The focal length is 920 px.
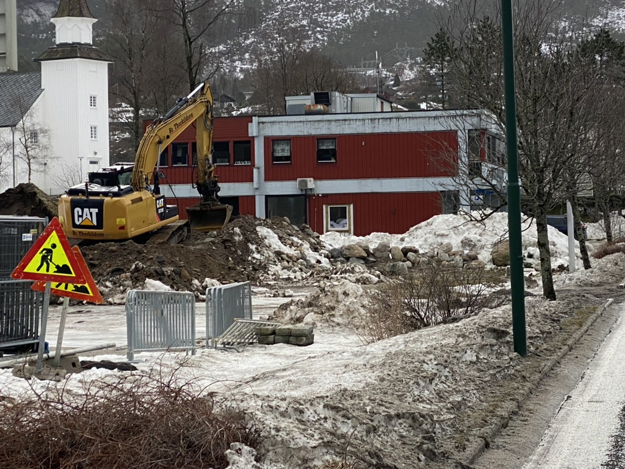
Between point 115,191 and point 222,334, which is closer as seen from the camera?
point 222,334

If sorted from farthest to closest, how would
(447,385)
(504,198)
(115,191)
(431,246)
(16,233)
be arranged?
(431,246) → (115,191) → (504,198) → (16,233) → (447,385)

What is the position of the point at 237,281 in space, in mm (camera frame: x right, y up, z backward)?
(-2411, -1506, -29594)

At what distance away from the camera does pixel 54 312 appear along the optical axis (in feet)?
78.8

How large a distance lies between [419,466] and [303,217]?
4332cm

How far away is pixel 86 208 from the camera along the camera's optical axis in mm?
27891

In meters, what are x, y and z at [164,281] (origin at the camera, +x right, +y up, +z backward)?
(-4.36, -1.38, -27.03)

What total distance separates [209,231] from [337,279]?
8.85 m

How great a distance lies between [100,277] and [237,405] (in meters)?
20.1

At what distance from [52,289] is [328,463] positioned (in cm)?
654

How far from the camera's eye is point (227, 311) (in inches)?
661

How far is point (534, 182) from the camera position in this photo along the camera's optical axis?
739 inches

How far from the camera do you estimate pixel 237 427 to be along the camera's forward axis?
7.21 metres

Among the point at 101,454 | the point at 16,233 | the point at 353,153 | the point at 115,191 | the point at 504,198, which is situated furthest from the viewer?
the point at 353,153

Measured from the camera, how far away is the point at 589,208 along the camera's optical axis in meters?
52.5

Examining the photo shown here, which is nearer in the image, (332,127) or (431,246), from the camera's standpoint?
(431,246)

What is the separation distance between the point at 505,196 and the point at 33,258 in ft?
37.3

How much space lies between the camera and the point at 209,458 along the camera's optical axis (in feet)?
22.1

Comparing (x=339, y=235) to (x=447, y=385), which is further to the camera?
(x=339, y=235)

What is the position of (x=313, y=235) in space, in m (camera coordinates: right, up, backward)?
(0.04, -0.04, -41.06)

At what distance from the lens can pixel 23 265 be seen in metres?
11.5

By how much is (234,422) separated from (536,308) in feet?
37.3

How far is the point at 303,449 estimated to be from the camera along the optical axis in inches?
279
